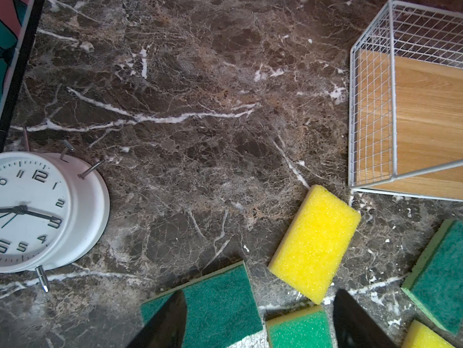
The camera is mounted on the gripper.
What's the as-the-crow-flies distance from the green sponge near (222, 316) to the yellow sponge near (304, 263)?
about 106mm

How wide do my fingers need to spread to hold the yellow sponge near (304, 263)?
about 73mm

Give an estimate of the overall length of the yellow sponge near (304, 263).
about 112mm

